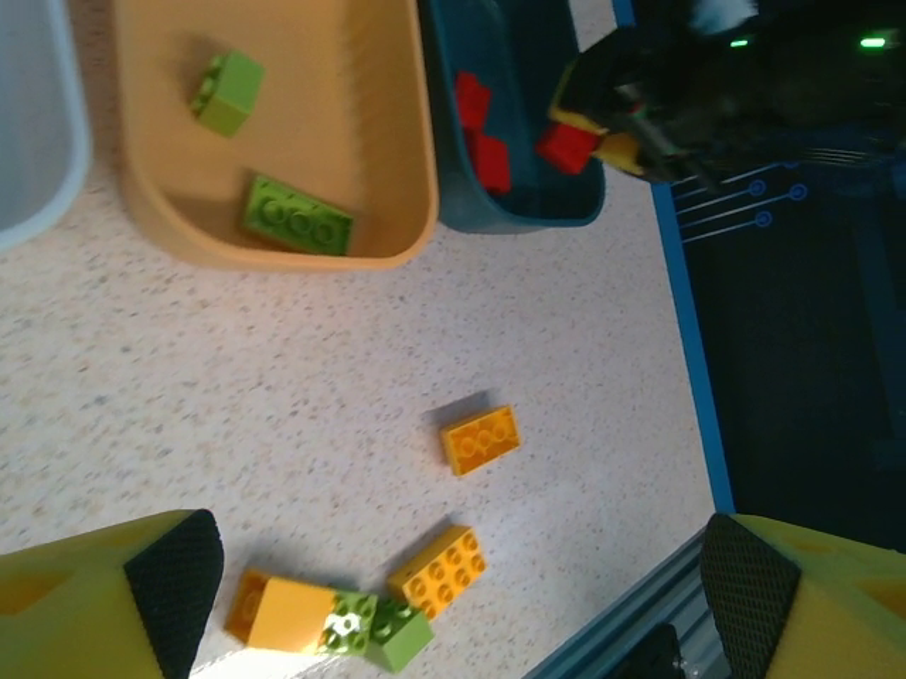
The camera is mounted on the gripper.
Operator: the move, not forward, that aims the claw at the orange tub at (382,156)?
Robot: 5.2cm left and 1.7cm up
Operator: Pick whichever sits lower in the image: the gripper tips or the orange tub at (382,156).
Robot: the gripper tips
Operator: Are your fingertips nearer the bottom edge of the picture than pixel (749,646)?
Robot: no
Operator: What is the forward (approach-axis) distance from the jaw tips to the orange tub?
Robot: 30.0cm
